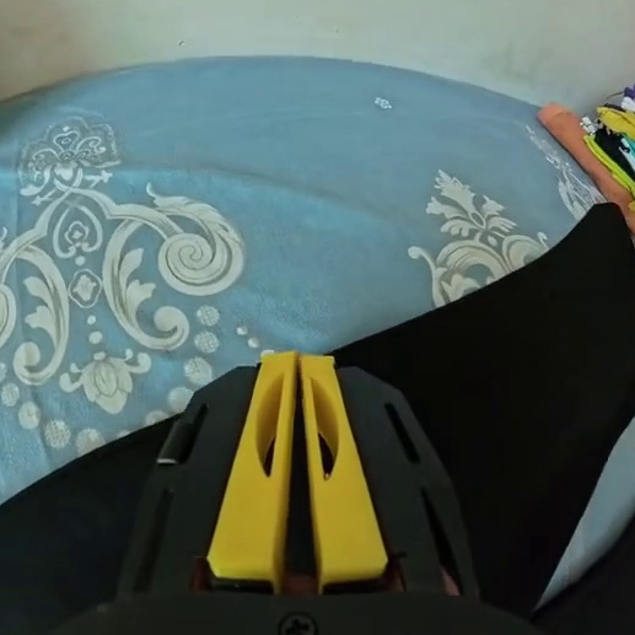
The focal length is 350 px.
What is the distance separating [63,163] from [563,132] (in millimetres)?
739

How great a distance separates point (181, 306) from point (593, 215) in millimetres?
569

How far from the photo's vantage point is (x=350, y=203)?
0.273 m

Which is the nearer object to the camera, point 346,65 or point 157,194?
point 157,194

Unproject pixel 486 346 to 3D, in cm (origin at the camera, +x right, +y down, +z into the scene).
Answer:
(12.5, 1.9, 23.9)

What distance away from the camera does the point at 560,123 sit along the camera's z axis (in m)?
0.499

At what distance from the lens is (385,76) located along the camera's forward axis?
413 mm

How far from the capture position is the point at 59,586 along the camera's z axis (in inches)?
3.84

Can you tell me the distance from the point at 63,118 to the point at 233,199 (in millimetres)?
213

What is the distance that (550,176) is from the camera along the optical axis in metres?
0.432

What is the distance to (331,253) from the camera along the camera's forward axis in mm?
245

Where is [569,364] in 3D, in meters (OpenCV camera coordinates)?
(0.223, 0.033, 0.259)

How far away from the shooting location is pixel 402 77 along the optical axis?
0.427 meters

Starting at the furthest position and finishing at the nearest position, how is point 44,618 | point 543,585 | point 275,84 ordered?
point 275,84, point 543,585, point 44,618

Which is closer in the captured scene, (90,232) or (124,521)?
(124,521)

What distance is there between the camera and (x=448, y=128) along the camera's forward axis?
1.272ft

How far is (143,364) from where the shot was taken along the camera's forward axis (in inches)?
6.99

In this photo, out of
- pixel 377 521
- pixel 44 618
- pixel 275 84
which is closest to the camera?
pixel 377 521

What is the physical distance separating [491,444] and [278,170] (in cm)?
25.8

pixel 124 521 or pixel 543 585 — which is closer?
pixel 124 521

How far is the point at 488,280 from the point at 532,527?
0.197 metres

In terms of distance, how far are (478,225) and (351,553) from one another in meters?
0.320

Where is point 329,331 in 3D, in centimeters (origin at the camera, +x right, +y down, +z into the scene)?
(0.8, 0.8, 21.6)
